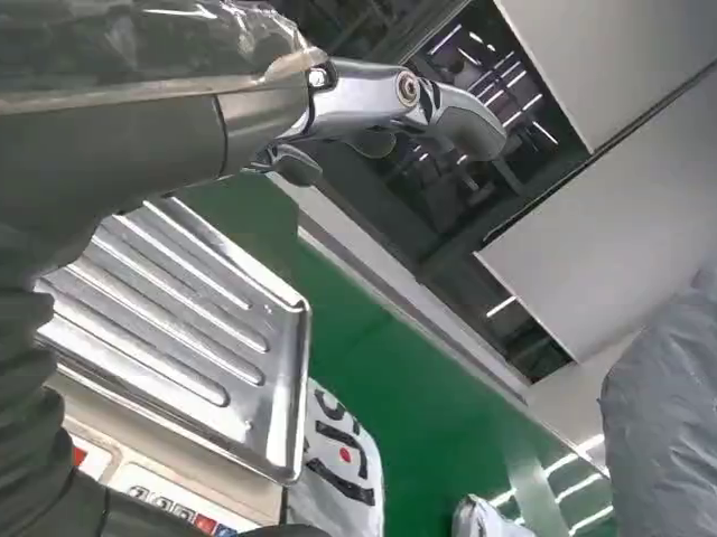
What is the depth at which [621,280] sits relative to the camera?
2.927 m

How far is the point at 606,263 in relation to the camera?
2.886 metres

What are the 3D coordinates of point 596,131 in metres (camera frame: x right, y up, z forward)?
(1.298, 0.748, 2.549)

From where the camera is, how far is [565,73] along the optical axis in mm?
2431

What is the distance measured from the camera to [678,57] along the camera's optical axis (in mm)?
2356

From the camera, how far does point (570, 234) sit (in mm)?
2827

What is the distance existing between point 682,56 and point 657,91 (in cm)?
19.1

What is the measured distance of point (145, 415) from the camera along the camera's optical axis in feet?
1.120

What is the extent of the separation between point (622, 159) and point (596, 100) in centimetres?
38.2

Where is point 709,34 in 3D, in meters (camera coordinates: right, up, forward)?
(1.754, 1.173, 2.296)

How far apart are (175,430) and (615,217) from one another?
2953mm

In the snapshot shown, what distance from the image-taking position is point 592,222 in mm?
2783

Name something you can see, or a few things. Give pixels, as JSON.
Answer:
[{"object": "scale", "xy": [188, 324]}]

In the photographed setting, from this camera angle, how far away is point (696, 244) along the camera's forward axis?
2785 mm
